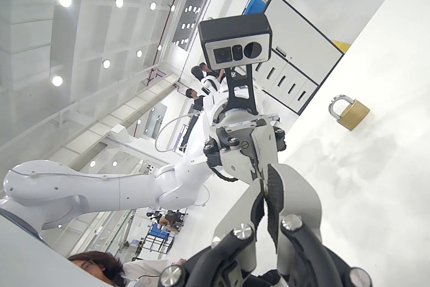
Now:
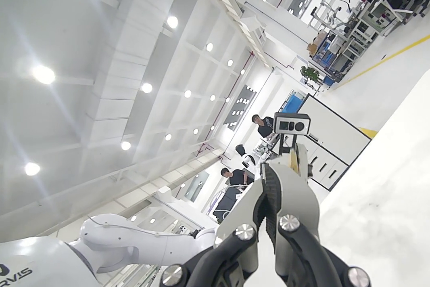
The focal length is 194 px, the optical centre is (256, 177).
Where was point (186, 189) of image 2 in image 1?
[144, 125]
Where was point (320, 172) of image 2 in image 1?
[289, 94]
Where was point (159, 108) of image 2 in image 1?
[86, 25]
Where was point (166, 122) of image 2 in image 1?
[99, 43]
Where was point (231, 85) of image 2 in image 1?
out of view
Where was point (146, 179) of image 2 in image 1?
[93, 118]
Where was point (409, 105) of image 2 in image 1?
out of view
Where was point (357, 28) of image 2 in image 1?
out of view
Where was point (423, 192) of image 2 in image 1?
[421, 97]
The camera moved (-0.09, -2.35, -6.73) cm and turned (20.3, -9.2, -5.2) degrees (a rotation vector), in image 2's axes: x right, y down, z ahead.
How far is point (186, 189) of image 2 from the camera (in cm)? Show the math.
In image 1: (144, 125)
Lens distortion: small
With the camera's turn undone = (144, 125) rotated by (-20.3, 9.2, 5.2) degrees = (187, 189)
Disparity in x = 187 - 186 = 1 px, too small to triangulate
Depth ≈ 607.7 cm
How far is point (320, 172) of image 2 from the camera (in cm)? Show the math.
In image 1: (289, 94)
Lens distortion: small
With the camera's turn undone = (289, 94) rotated by (-20.3, 9.2, 5.2) degrees = (323, 170)
Disparity in x = 323 - 320 = 3 px, too small to triangulate
Depth ≈ 190.9 cm
